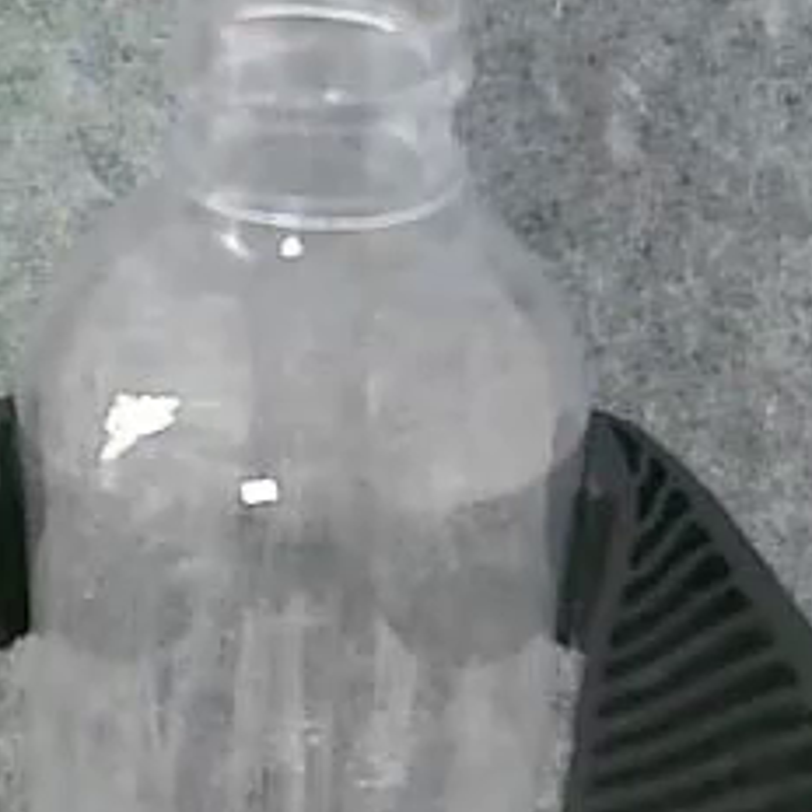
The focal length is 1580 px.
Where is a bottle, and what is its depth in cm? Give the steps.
Pixel: (306, 397)
Endpoints: (34, 496), (565, 509)
Apparent size = √((565 - 34)² + (509 - 496)²) = 531 px
Physical size ≈ 4.2 cm
Distance = focal length · physical size / apparent size = 1580 · 4.2 / 531 = 12.5 cm
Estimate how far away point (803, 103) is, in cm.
23.6
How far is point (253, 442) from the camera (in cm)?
12.3
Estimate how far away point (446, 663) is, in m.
0.127
